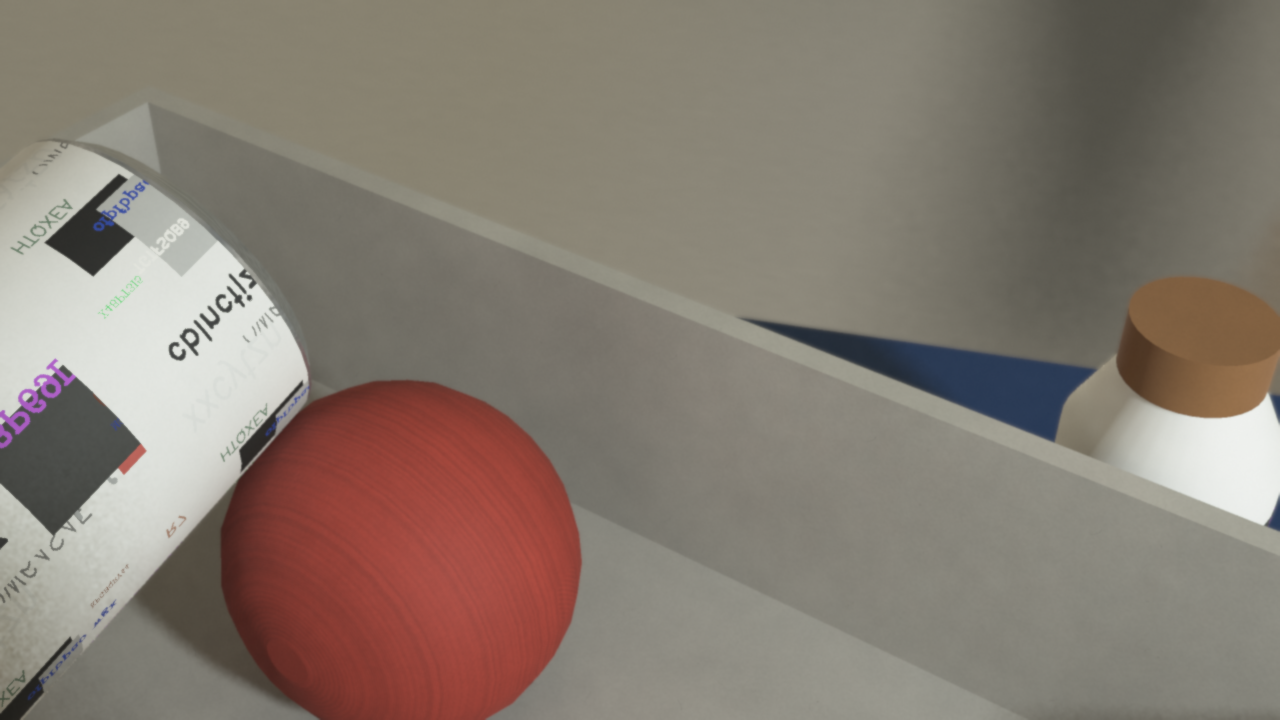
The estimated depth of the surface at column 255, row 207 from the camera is 43.2 cm.
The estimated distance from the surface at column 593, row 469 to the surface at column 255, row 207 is 11.5 cm.
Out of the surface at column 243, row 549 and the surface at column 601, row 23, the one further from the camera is the surface at column 601, row 23.
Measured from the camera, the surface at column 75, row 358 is 28.2 cm away.
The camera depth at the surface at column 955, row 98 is 193.7 cm.
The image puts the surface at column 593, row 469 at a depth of 40.8 cm.
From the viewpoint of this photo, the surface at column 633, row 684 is 37.3 cm away.
